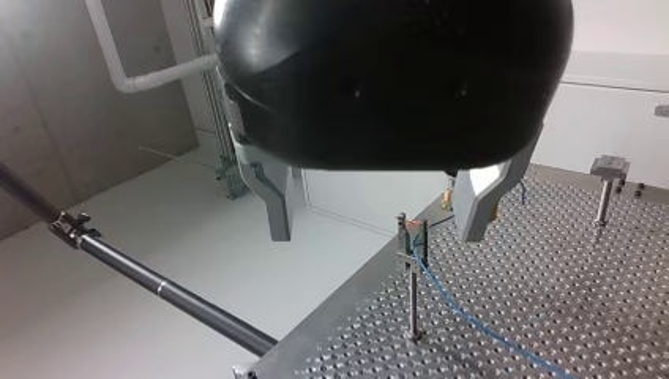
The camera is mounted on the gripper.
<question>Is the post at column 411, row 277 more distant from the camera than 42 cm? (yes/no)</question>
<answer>yes</answer>
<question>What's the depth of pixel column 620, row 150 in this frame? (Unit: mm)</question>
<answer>1246 mm</answer>
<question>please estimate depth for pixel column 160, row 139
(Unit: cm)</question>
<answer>273.8 cm</answer>
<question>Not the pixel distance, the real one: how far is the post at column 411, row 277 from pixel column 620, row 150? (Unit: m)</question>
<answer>0.988 m</answer>
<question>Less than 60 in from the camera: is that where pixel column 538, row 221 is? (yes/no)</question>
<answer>yes</answer>
